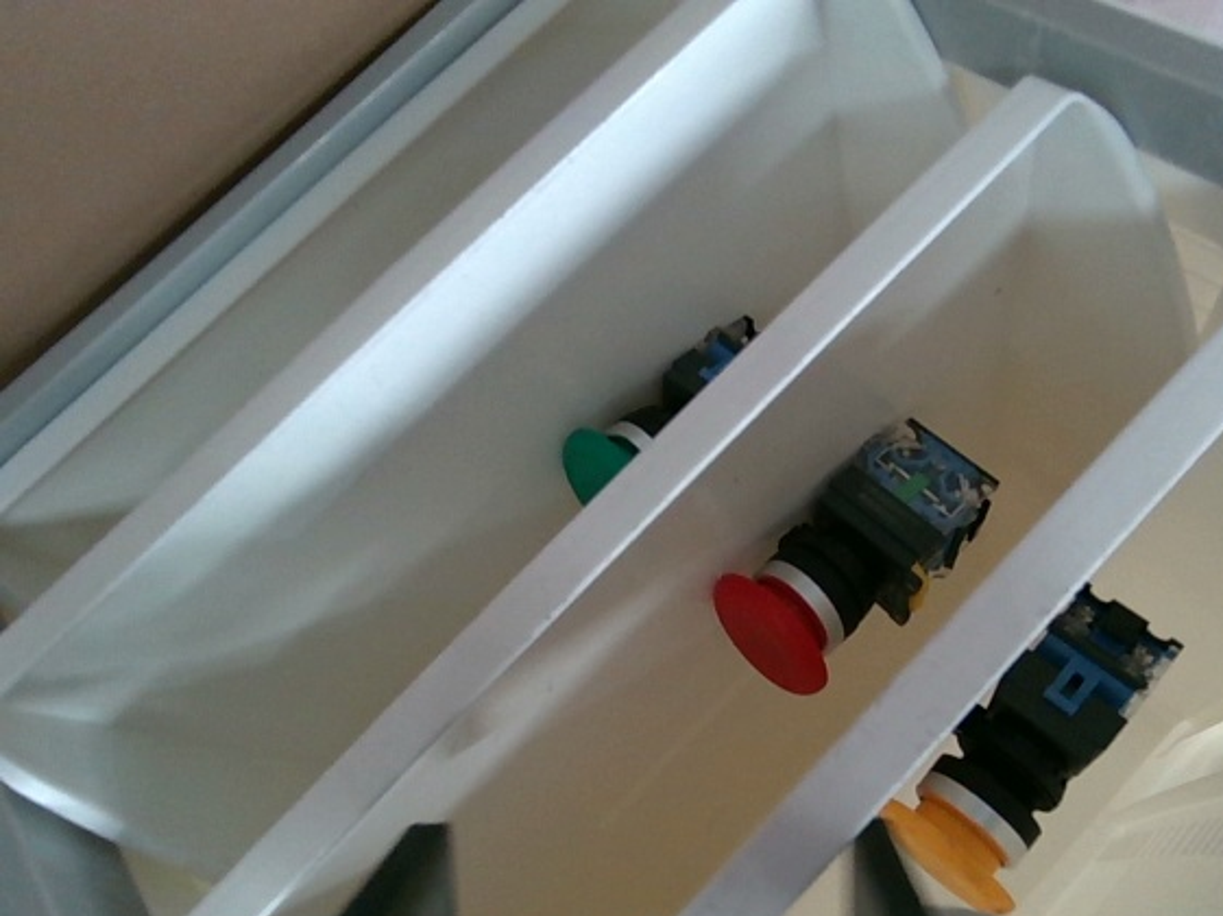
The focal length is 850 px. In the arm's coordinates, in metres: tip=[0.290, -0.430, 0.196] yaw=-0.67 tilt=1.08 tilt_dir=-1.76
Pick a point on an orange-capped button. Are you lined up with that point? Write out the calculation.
Orange-capped button: at (958, 832)
Going straight down, the gripper lands at: (356, 489)
Error right in the image: about 0.066 m
Error up in the image: about -0.047 m
Image right, in the arm's axes = (cos(yaw), sin(yaw)) = (cos(-0.67), sin(-0.67)) = (0.784, -0.621)
Image up, in the arm's axes = (-sin(yaw), cos(yaw)) = (0.621, 0.784)
Move = error right * image right + error up * image up = 0.066 * (0.784, -0.621) + (-0.047) * (0.621, 0.784) = (0.023, -0.078) m
New position = tip + move = (0.290, -0.430) + (0.023, -0.078) = (0.313, -0.508) m
Length of the move = sqrt(0.023^2 + (-0.078)^2) = 0.081 m
Lined up (within 0.02 m)? 0.081 >= 0.02, so no
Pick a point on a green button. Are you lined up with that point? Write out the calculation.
Green button: at (594, 463)
Going straight down, the gripper lands at: (356, 489)
Error right in the image: about 0.064 m
Error up in the image: about -0.034 m, after correcting for the viewing angle (in raw pixels, the point is above the landing spot)
Image right, in the arm's axes = (cos(yaw), sin(yaw)) = (cos(-0.67), sin(-0.67)) = (0.784, -0.621)
Image up, in the arm's axes = (-sin(yaw), cos(yaw)) = (0.621, 0.784)
Move = error right * image right + error up * image up = 0.064 * (0.784, -0.621) + (-0.034) * (0.621, 0.784) = (0.029, -0.066) m
New position = tip + move = (0.290, -0.430) + (0.029, -0.066) = (0.319, -0.496) m
Length of the move = sqrt(0.029^2 + (-0.066)^2) = 0.072 m
Lined up (within 0.02 m)? 0.072 >= 0.02, so no
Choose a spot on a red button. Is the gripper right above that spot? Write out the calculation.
Red button: at (772, 633)
Going straight down, the gripper lands at: (356, 489)
Error right in the image: about 0.068 m
Error up in the image: about -0.043 m
Image right, in the arm's axes = (cos(yaw), sin(yaw)) = (cos(-0.67), sin(-0.67)) = (0.784, -0.621)
Image up, in the arm's axes = (-sin(yaw), cos(yaw)) = (0.621, 0.784)
Move = error right * image right + error up * image up = 0.068 * (0.784, -0.621) + (-0.043) * (0.621, 0.784) = (0.027, -0.076) m
New position = tip + move = (0.290, -0.430) + (0.027, -0.076) = (0.317, -0.506) m
Length of the move = sqrt(0.027^2 + (-0.076)^2) = 0.081 m
Lined up (within 0.02 m)? 0.081 >= 0.02, so no
